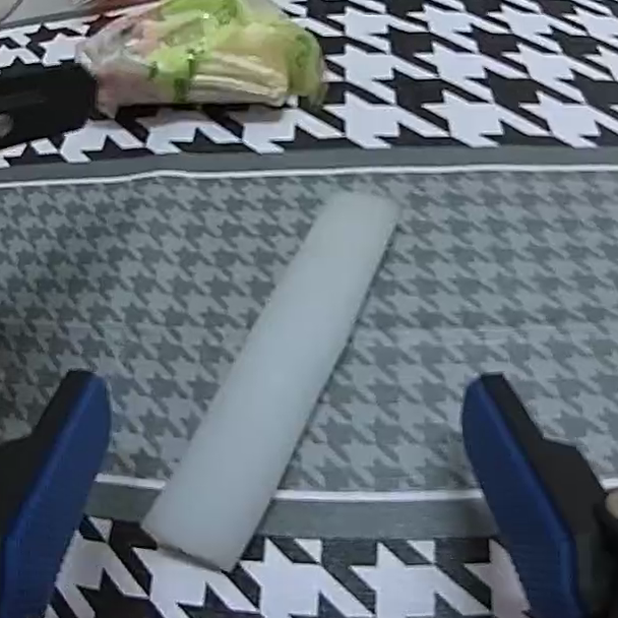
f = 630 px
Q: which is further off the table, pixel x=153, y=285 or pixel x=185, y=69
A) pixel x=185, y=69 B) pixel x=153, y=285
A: A
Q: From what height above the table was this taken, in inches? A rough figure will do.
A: 5 inches.
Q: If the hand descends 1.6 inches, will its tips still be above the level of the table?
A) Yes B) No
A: B
